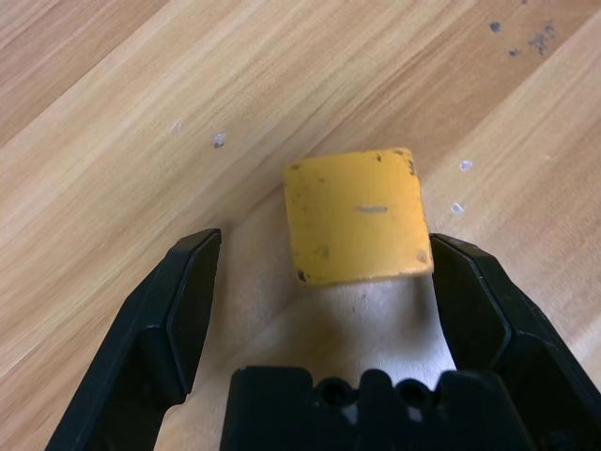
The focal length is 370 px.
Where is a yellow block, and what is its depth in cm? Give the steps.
Pixel: (358, 225)
Edge pixels: (289, 225), (423, 209)
Size in pixels = √((423 − 289)² + (225 − 209)²) = 135 px
Actual size ≈ 3.8 cm
Distance from the camera = focal length × actual size ÷ size in pixels = 370 × 3.8 ÷ 135 = 10.4 cm
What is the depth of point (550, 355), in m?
0.072
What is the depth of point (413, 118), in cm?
15.4
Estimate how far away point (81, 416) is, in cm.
5.9
